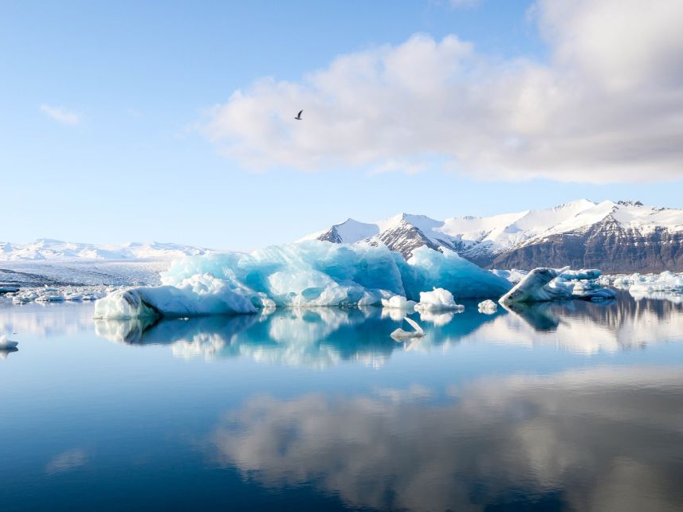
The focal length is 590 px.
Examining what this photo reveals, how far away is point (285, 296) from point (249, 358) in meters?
22.6

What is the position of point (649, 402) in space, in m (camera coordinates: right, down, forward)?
(5.51, 2.62, 10.40)

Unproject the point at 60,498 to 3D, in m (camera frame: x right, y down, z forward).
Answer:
(-3.19, 2.76, 6.72)

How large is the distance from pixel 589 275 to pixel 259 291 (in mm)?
31759

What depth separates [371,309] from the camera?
3735 centimetres

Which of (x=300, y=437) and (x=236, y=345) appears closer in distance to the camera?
(x=300, y=437)

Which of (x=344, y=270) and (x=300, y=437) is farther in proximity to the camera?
(x=344, y=270)

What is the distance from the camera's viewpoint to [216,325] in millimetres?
27234

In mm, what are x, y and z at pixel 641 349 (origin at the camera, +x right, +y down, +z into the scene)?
(8769, 2733, 17036)

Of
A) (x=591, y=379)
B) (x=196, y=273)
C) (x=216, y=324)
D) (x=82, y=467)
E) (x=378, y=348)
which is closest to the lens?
(x=82, y=467)

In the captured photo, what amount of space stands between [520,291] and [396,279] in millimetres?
8533

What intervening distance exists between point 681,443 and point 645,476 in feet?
5.21

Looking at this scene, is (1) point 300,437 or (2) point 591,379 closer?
(1) point 300,437

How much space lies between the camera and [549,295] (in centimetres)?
4305

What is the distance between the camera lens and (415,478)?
22.7ft

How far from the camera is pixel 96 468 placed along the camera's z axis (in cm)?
768

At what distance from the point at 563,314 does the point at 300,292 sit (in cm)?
1621

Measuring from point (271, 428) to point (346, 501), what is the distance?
3.08 meters

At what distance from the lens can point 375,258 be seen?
41.2m

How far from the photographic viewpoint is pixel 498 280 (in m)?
47.3

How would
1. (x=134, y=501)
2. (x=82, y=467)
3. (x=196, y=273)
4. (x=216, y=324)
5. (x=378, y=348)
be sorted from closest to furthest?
(x=134, y=501)
(x=82, y=467)
(x=378, y=348)
(x=216, y=324)
(x=196, y=273)

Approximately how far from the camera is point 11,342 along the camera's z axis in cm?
1978

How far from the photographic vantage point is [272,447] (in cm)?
823
